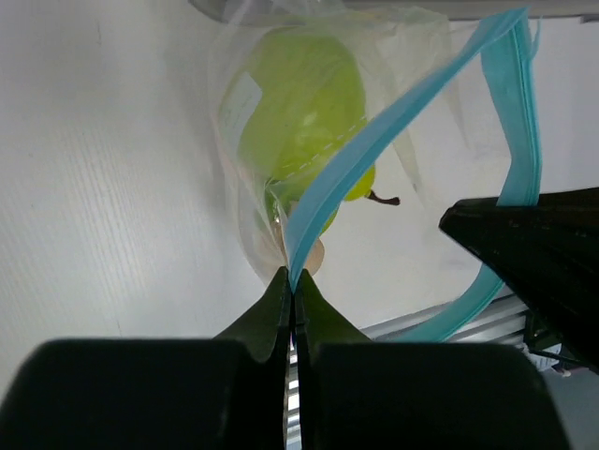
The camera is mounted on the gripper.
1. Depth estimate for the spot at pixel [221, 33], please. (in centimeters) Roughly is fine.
29
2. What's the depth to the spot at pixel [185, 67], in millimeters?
289
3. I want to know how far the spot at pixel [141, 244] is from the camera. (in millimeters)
318
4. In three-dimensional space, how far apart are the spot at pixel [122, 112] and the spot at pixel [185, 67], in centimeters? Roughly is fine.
6
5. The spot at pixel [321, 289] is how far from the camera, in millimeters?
386
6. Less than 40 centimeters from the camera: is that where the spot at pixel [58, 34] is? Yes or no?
yes
